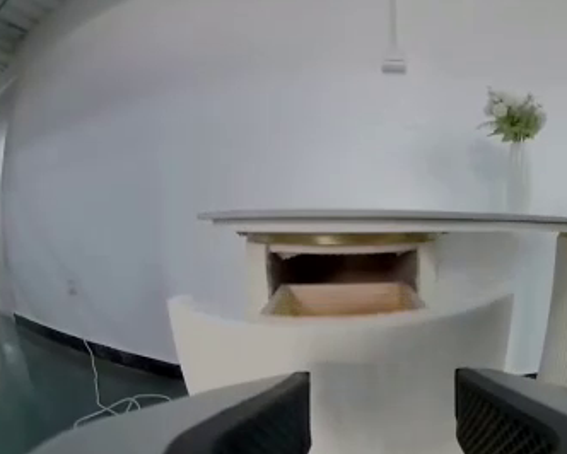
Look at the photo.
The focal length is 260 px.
(1) Camera-to-point at (309, 248) range, in m?
Solution: approximately 0.383m
(2) What's nearer the camera in this picture, the point at (349, 214) or the point at (318, 291)?
Solution: the point at (349, 214)
(3) Now find how far the point at (318, 291) is from the point at (349, 214). Report lengths in m.
Solution: approximately 0.208m
(4) What's the distance from my viewpoint to the point at (357, 243), in m?
Solution: approximately 0.353m
(5) Which of the point at (463, 234) or the point at (251, 64) is the shorter distance from the camera?
Solution: the point at (463, 234)
(6) Estimate the true distance between the point at (450, 282) and the point at (309, 248). Report lengths in m.
Solution: approximately 0.655m
(7) Say the depth of the point at (450, 282). Report lengths in m.
Solution: approximately 0.743m
